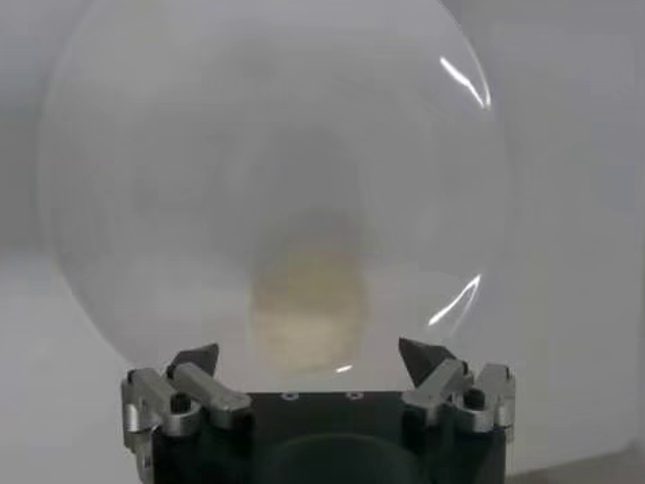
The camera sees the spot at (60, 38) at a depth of 255 millimeters.
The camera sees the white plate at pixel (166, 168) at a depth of 274 millimeters.
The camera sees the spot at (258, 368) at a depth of 299 millimeters.
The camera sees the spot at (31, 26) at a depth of 250 millimeters.
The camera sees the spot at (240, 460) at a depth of 131 millimeters.
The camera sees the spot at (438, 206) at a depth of 341 millimeters.
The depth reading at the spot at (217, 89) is 282 millimeters.
